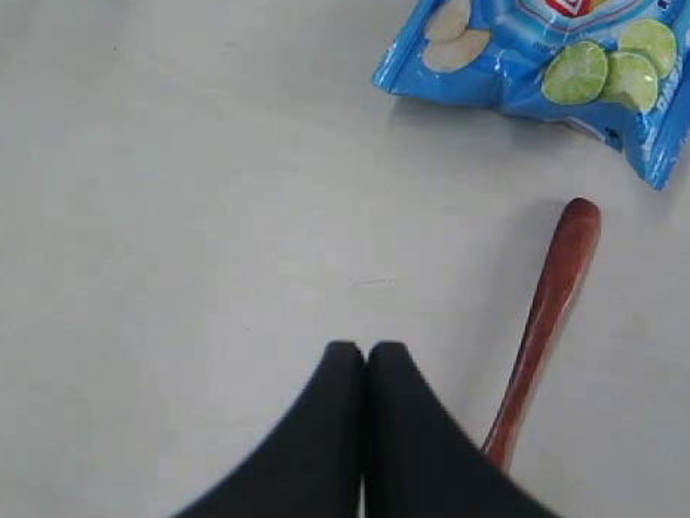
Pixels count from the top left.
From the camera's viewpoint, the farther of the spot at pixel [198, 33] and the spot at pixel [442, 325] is the spot at pixel [198, 33].
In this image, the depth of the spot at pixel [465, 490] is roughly 7.6 centimetres.
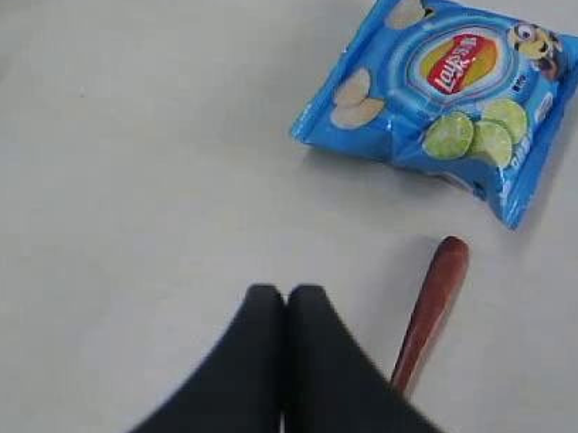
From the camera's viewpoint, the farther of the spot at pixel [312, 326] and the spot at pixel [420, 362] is the spot at pixel [420, 362].
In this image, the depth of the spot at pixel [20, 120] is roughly 40.1 centimetres.
